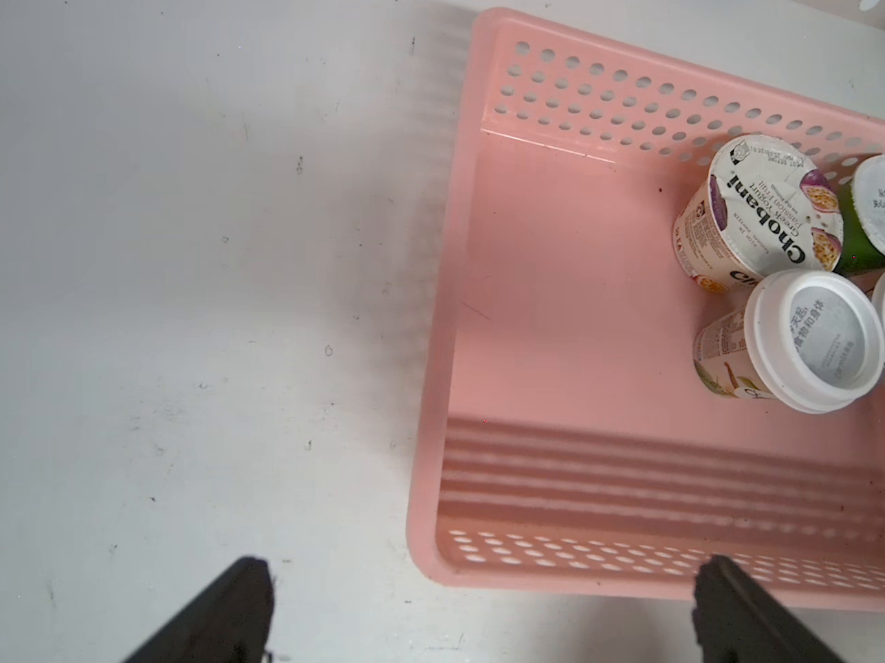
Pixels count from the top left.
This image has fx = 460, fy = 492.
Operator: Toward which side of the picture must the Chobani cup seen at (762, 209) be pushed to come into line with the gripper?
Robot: left
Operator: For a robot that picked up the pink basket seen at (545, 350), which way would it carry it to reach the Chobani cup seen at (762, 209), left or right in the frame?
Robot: right
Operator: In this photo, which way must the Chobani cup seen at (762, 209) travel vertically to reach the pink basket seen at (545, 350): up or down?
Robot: down
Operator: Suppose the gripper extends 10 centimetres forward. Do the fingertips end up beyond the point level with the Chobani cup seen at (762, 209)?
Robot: no
